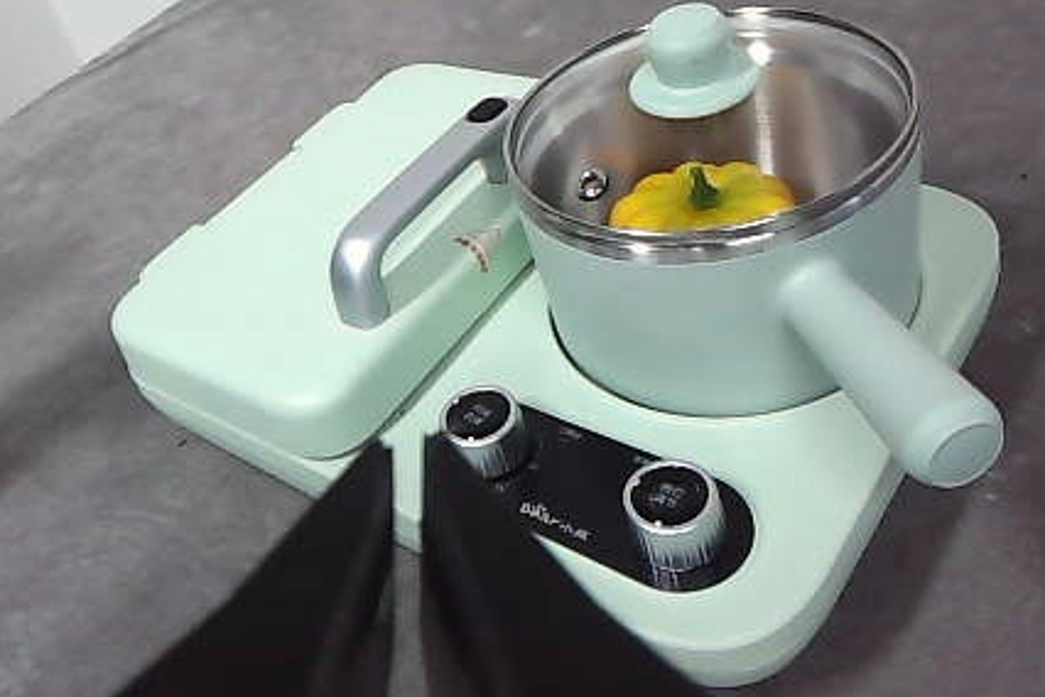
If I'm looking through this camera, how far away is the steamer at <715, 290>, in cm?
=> Depth: 39 cm.
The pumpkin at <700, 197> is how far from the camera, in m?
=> Roughly 0.44 m.
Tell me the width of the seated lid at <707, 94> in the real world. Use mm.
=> Maybe 93 mm.
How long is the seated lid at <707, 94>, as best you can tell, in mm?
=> 151 mm, roughly.
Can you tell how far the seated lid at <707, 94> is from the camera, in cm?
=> It's about 41 cm away.
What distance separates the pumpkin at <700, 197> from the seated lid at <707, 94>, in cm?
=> About 5 cm, straight-line.
